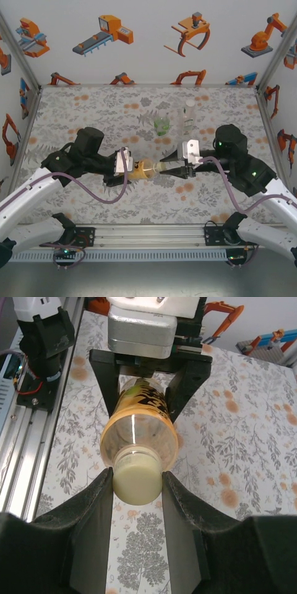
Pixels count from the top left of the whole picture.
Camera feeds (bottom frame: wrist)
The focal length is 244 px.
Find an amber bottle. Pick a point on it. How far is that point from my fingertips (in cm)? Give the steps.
Where the fingertips would meet: at (138, 476), depth ~ 14.9 cm
Amber bottle: at (139, 431), depth ~ 17.3 cm
Ahead = object depth - fingertip depth = 17.3 - 14.9 = 2.4 cm
Right of the fingertips ~ 0.0 cm
Down from the fingertips ~ -2.9 cm
Straight-line distance = sqrt(ahead**2 + right**2 + down**2) = sqrt(2.4**2 + 0.0**2 + (-2.9)**2) = 3.8 cm
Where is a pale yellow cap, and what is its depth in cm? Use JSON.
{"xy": [137, 478], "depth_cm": 14.0}
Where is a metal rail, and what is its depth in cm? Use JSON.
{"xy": [10, 439], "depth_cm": 44.9}
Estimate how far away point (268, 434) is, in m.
0.648
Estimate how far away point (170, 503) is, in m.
0.109
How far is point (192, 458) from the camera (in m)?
0.544
